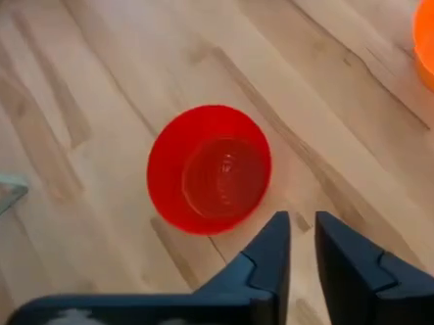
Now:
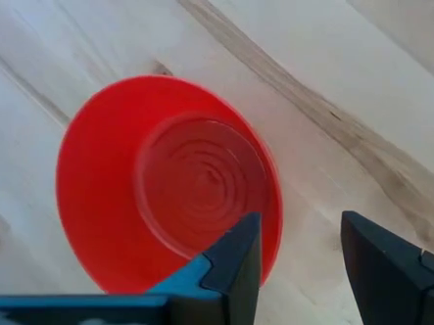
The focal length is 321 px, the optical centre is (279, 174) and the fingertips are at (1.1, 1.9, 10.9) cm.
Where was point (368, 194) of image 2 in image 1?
[315, 190]
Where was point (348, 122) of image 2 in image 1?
[310, 152]
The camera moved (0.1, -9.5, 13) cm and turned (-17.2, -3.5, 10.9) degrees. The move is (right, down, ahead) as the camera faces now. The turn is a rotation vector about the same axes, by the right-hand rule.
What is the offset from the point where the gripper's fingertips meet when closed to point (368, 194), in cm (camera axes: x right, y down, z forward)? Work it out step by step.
In image 1: (315, 190)
Lens distortion: small
Without the rotation = (315, 190) rotated by (17.2, 3.5, -10.9) degrees = (330, 83)
Disparity in y = 83 - 194 = -111 px
Pixels from centre = 83 - 174 = -91 px
Depth = (focal length * move down - pixels from centre * move ahead) / disparity = (321 * (-9.5) - (-91) * 13) / (-111) = (-3049.5 - (-1183)) / (-111) = -1866.5 / (-111) = 16.8 cm
Right of the camera = (x - centre x) * depth / focal length = (368 - 279) * 16.8 / 321 = 4.7 cm
Down from the camera = (y - centre y) * depth / focal length = (194 - 174) * 16.8 / 321 = 1.0 cm
From the fingertips = (right, down, depth) - fingertips = (4.7, 1.0, 16.8) - (1.1, 1.9, 10.9) = (3.6, -0.9, 5.9) cm
Between the fingers? no
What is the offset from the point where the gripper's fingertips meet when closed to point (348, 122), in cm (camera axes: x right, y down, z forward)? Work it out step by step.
In image 1: (310, 152)
Lens distortion: small
Without the rotation = (310, 152) rotated by (17.2, 3.5, -10.9) degrees = (318, 42)
Disparity in y = 42 - 122 = -80 px
Pixels from centre = 42 - 174 = -132 px
Depth = (focal length * move down - pixels from centre * move ahead) / disparity = (321 * (-9.5) - (-132) * 13) / (-80) = (-3049.5 - (-1716)) / (-80) = -1333.5 / (-80) = 16.7 cm
Right of the camera = (x - centre x) * depth / focal length = (348 - 279) * 16.7 / 321 = 3.6 cm
Down from the camera = (y - centre y) * depth / focal length = (122 - 174) * 16.7 / 321 = -2.7 cm
From the fingertips = (right, down, depth) - fingertips = (3.6, -2.7, 16.7) - (1.1, 1.9, 10.9) = (2.5, -4.6, 5.8) cm
Between the fingers? no
